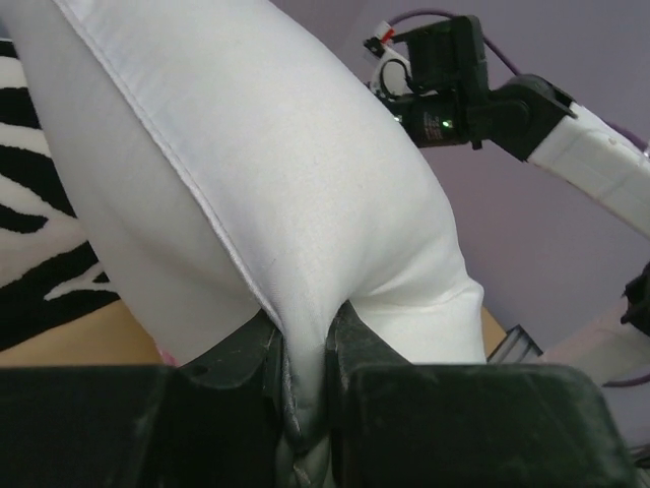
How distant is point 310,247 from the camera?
0.105 metres

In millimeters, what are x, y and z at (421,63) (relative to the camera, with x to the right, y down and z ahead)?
(92, -182, 387)

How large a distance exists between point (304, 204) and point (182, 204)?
0.121ft

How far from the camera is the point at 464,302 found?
0.157 metres

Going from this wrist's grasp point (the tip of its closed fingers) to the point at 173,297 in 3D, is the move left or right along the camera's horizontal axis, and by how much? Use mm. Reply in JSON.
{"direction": "left", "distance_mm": 50}

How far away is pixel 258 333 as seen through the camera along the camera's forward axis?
0.312ft

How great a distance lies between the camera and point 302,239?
105 millimetres

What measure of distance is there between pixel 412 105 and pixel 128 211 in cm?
35.5

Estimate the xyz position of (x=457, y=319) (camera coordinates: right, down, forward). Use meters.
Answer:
(0.049, 0.027, 0.151)

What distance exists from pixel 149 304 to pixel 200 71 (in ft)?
0.291

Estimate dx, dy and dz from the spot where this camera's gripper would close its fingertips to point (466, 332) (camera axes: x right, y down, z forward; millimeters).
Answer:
(59, 16, 3)

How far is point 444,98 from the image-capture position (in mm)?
395

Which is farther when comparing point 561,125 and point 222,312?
point 561,125

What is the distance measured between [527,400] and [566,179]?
0.406 meters

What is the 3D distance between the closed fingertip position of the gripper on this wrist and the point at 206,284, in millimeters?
40

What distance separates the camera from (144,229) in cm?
12.9

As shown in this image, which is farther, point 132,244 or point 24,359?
point 24,359

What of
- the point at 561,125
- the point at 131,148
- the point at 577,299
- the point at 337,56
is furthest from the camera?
the point at 337,56

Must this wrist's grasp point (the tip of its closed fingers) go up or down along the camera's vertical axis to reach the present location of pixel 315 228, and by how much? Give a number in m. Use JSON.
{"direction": "up", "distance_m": 0.022}

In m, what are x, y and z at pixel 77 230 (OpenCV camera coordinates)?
(-0.271, -0.021, 0.427)

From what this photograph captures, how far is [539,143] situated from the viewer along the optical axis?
36.1 centimetres

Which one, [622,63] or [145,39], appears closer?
[145,39]

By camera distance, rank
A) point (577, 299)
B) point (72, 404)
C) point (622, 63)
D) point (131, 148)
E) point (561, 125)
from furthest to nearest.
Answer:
1. point (577, 299)
2. point (622, 63)
3. point (561, 125)
4. point (131, 148)
5. point (72, 404)

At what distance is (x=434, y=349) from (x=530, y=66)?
711mm

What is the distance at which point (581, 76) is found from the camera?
2.078 ft

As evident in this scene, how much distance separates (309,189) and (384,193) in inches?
1.10

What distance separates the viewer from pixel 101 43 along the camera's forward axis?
5.06 inches
